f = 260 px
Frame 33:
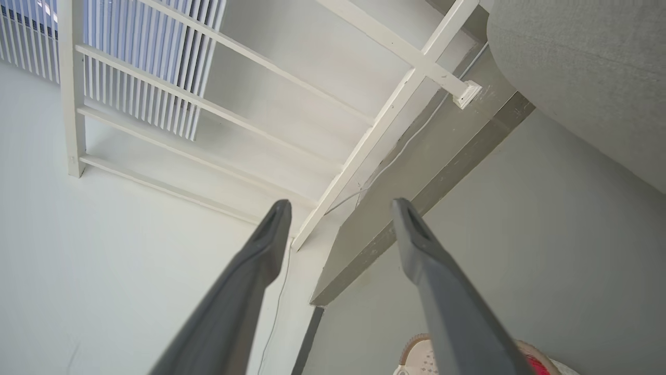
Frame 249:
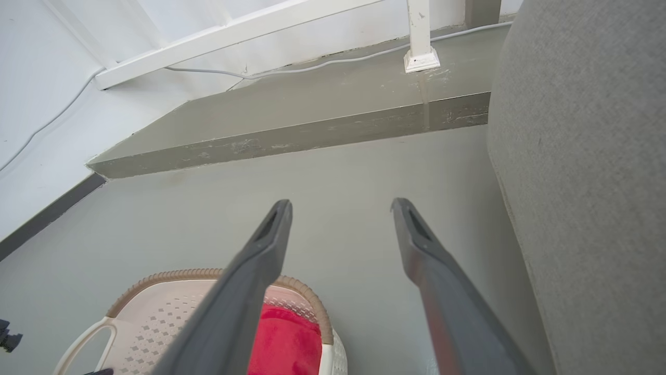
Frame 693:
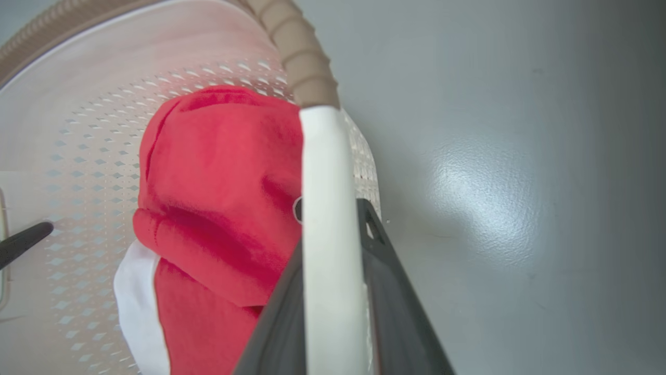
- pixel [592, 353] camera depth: 16.5 cm.
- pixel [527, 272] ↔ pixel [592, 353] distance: 6.8 cm.
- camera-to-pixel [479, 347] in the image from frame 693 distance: 19.3 cm.
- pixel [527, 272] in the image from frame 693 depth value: 18.0 cm.
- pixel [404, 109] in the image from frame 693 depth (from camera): 20.9 cm.
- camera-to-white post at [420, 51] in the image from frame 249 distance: 52.4 cm.
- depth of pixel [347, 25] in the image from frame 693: 22.5 cm.
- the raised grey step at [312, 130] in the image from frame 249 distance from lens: 55.6 cm.
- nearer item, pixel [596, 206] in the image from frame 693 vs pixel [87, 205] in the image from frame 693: Pixel [596, 206] in the image from frame 693.
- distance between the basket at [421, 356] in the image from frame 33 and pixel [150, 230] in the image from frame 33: 96.1 cm.
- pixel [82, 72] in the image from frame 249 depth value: 65.0 cm.
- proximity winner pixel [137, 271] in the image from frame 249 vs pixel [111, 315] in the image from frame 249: Pixel [111, 315] in the image from frame 249.
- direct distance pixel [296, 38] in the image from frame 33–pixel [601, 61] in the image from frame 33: 83.0 cm.
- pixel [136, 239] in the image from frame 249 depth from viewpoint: 59.5 cm.
